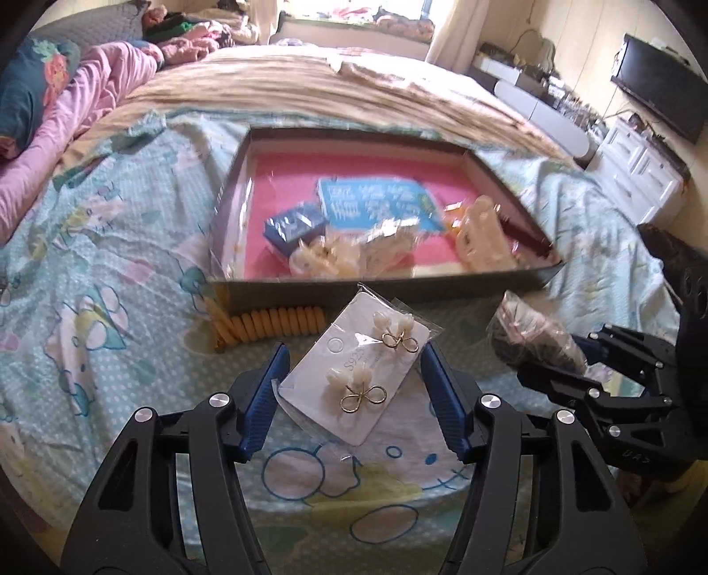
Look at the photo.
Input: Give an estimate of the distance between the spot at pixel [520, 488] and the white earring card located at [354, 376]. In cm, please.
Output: 15.2
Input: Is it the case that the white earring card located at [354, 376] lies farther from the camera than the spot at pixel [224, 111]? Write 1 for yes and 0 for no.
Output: 0
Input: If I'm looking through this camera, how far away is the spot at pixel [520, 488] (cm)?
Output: 11.6
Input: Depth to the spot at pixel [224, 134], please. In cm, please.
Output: 32.4
